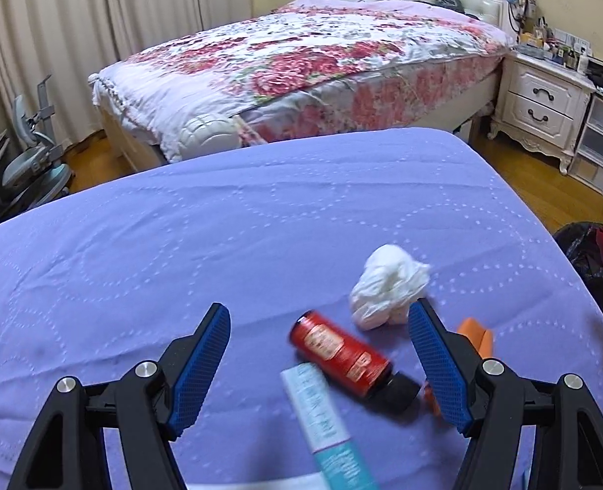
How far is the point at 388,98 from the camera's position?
660 millimetres

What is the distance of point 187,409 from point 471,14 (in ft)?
7.194

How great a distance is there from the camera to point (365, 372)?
0.429ft

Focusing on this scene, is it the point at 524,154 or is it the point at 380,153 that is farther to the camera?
the point at 524,154

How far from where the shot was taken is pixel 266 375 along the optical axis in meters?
0.155

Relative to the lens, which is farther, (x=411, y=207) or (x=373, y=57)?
(x=373, y=57)

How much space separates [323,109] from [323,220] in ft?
1.280

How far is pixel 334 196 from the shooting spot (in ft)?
0.813

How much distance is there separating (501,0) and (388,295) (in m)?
2.084

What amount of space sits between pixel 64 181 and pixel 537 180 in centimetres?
285.2

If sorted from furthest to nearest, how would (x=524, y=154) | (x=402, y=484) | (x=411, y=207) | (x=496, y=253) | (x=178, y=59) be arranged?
(x=524, y=154) → (x=178, y=59) → (x=411, y=207) → (x=496, y=253) → (x=402, y=484)

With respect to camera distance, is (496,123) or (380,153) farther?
(496,123)

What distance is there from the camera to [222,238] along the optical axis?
0.230 meters

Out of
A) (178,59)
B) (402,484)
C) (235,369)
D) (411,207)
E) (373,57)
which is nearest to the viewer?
(402,484)

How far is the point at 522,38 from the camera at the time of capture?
1.103 m

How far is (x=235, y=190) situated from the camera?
0.883 ft

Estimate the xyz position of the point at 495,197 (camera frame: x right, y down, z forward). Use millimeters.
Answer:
(170, -40, 225)

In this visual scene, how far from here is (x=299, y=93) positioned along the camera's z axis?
0.495 m

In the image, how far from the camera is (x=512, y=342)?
0.142 metres

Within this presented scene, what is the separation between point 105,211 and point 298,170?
21.2 cm

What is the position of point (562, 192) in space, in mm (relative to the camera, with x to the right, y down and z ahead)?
(1316, -246, 1098)

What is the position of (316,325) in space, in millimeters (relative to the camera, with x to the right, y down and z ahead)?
(7, 41, 150)

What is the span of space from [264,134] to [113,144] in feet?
5.912
